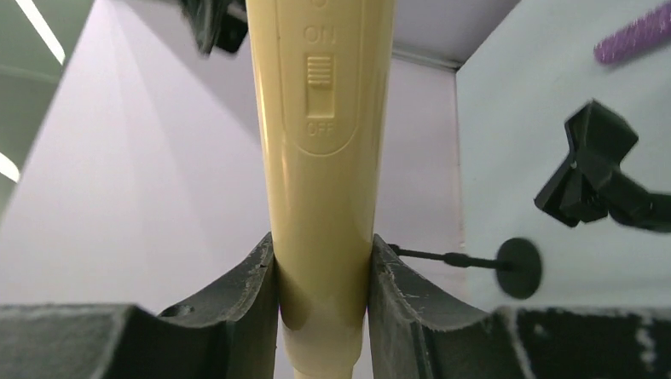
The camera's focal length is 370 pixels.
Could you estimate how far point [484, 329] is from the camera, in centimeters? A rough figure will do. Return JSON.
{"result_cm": 4}

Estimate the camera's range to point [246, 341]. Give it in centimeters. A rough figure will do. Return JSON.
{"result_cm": 7}

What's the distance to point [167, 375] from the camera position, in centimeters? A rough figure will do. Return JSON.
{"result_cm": 5}

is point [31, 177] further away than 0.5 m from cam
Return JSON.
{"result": true}

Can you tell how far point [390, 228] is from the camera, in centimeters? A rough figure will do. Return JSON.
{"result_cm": 85}

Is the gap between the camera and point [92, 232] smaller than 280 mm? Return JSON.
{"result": false}

